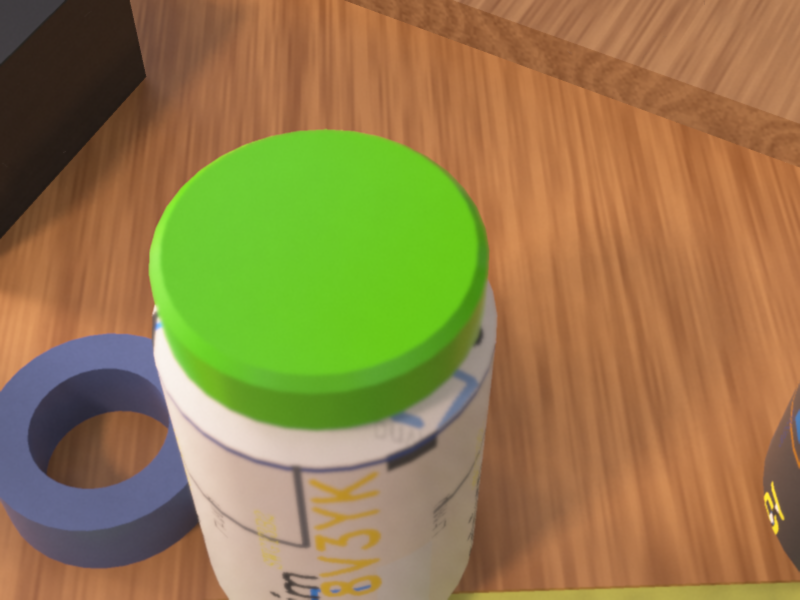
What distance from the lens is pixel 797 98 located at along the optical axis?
351mm

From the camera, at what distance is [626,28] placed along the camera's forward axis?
36.9 centimetres

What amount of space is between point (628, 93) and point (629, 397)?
0.105 metres

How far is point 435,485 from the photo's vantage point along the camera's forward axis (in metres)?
0.219

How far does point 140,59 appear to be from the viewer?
14.60 inches

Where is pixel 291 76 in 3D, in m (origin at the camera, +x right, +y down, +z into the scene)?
(-0.033, -0.069, 0.378)

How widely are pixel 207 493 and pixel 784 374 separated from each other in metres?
0.159

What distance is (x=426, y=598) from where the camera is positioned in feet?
0.844

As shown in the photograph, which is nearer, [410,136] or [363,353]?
[363,353]

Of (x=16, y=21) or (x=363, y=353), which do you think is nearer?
(x=363, y=353)

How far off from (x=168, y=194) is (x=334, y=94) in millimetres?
61

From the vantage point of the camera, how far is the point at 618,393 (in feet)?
1.014

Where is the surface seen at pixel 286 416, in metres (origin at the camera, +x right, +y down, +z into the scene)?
(-0.018, 0.018, 0.192)

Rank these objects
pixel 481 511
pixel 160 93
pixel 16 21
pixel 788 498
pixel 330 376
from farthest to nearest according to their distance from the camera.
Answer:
1. pixel 160 93
2. pixel 16 21
3. pixel 481 511
4. pixel 788 498
5. pixel 330 376

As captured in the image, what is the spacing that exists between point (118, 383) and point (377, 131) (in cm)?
11.6

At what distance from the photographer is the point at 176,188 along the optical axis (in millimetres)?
350

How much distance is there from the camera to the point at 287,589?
0.241m
